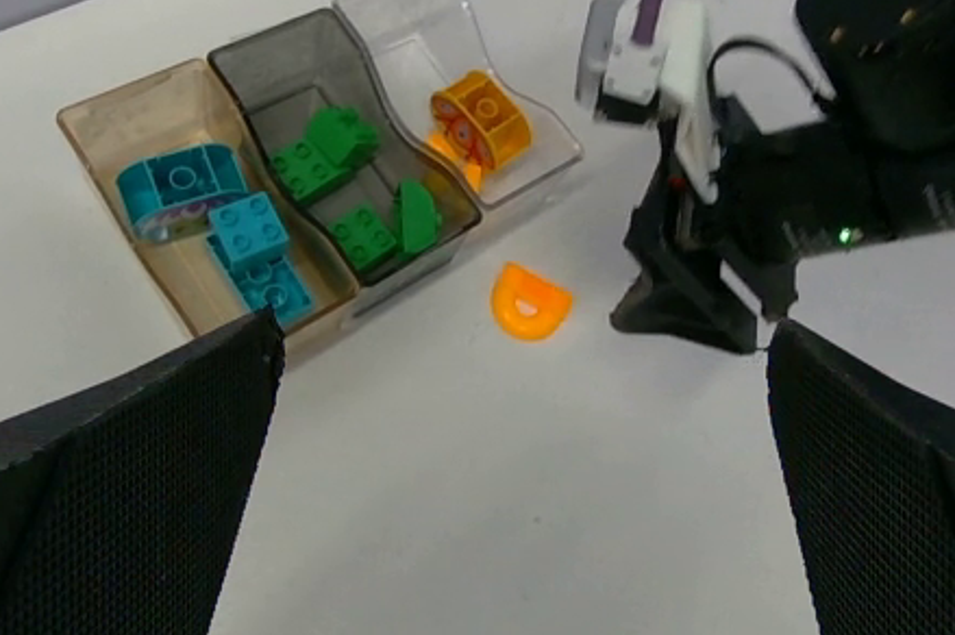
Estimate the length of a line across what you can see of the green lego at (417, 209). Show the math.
True span ≈ 4.5 cm
Edges: (417, 181), (417, 255)
Span in pixels = 255 - 181 = 74 px
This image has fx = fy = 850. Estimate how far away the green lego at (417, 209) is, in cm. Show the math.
Distance from the camera = focal length * true span / span in pixels = 850 * 4.5 / 74 = 51.7 cm
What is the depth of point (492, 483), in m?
0.48
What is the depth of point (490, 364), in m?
0.51
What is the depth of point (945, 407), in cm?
10.2
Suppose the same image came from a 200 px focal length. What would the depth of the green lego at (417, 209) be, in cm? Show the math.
Distance from the camera = focal length * true span / span in pixels = 200 * 4.5 / 74 = 12.2 cm
